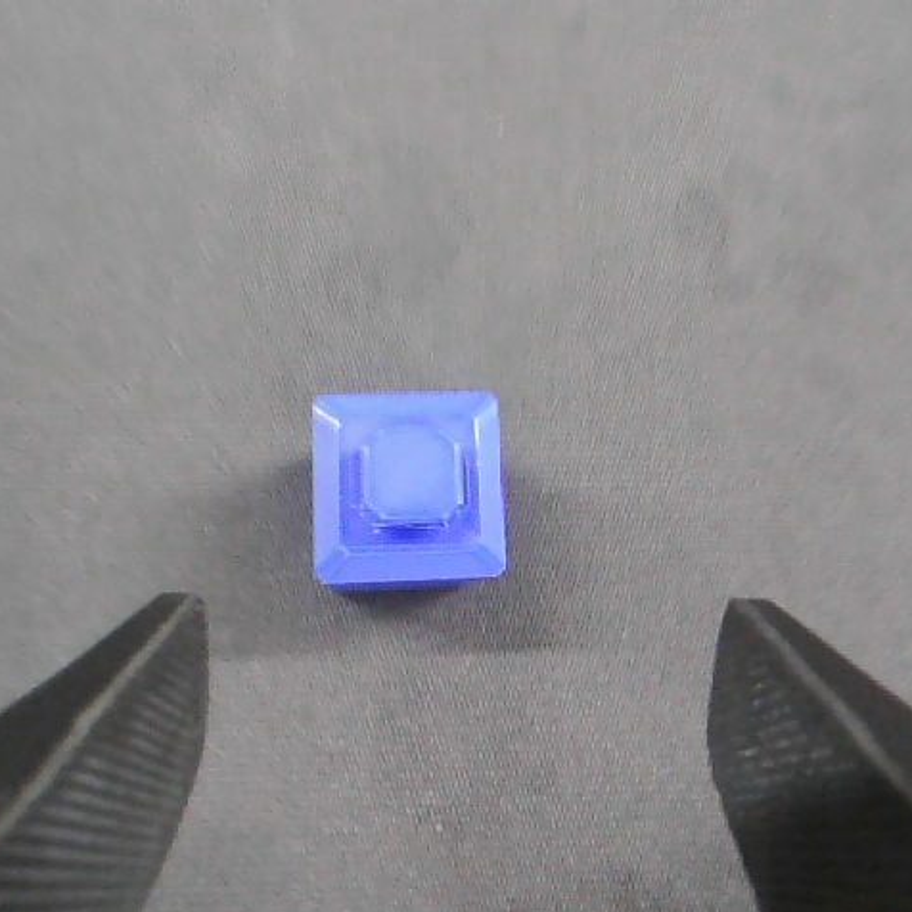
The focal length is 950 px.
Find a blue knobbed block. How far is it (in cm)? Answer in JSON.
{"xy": [407, 470], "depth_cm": 21.1}
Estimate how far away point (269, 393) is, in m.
0.299
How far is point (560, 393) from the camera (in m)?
0.312
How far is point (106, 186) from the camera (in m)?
0.306
